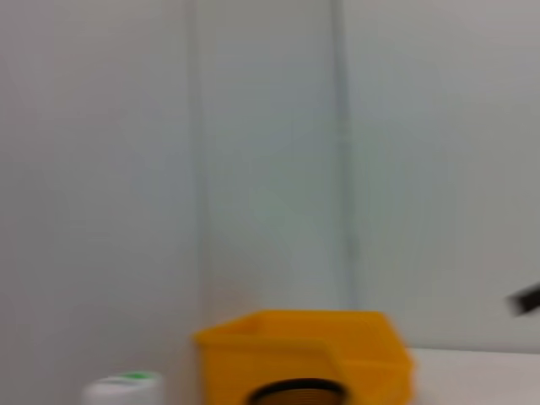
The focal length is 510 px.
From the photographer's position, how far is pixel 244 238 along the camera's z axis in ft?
2.432

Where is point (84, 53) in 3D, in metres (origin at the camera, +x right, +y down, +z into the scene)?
(-0.185, -0.156, 0.534)

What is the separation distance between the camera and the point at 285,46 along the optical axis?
34.74 inches

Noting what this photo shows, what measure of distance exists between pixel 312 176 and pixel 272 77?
195mm

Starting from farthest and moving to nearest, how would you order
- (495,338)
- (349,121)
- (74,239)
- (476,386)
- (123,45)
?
(349,121)
(495,338)
(476,386)
(123,45)
(74,239)

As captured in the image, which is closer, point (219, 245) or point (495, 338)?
point (219, 245)

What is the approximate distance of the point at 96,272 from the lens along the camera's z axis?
20.57 inches

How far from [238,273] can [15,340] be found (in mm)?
330

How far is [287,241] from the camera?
2.750ft

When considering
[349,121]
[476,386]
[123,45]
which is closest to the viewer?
[123,45]

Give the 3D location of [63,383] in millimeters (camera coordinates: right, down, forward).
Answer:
(-186, 166, 482)

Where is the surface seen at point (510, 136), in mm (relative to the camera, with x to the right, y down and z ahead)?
(380, -105, 798)

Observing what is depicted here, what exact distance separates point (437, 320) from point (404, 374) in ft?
0.960

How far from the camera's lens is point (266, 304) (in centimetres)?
77.6

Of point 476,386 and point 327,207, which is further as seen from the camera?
point 327,207

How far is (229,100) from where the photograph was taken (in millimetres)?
737

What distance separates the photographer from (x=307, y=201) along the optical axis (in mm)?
904

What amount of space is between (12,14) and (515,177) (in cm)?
70.8

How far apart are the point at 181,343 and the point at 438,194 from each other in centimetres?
49.2

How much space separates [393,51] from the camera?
0.889 meters

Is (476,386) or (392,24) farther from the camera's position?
(392,24)

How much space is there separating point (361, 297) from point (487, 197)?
27.7 centimetres

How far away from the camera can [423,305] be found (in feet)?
2.880
